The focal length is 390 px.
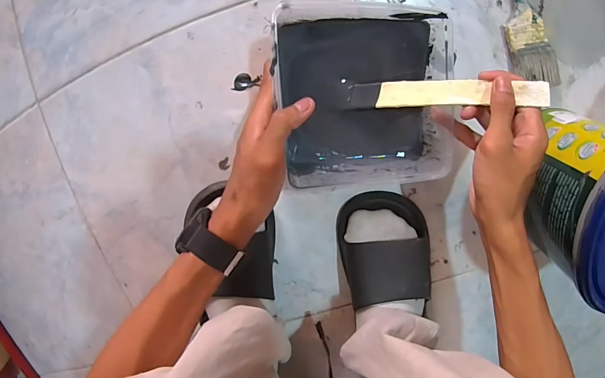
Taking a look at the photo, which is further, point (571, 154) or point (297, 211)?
point (297, 211)

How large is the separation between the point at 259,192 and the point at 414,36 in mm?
214

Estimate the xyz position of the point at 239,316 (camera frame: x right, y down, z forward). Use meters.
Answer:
(-0.053, 0.103, 0.310)

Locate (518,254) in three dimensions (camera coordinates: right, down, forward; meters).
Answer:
(0.181, 0.050, 0.292)

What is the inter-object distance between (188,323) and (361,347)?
0.189m

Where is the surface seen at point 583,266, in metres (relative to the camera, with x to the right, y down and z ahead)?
(0.240, 0.057, 0.270)

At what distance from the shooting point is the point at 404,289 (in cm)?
42.9

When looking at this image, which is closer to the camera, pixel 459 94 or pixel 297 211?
pixel 459 94

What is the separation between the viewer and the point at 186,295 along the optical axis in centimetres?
32.1

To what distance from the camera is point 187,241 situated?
32.8 cm

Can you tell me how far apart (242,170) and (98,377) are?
0.228 m

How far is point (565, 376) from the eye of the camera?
0.276 m

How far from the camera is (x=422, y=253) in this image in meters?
0.442

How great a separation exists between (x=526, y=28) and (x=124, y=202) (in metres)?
0.516

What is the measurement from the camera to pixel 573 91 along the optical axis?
0.405 m

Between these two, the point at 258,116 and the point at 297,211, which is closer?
the point at 258,116

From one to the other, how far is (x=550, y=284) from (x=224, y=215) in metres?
0.507

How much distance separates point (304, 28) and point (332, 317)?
36.3 centimetres

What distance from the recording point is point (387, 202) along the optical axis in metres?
0.448

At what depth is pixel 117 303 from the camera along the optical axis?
0.500m

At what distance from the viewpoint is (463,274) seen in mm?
494
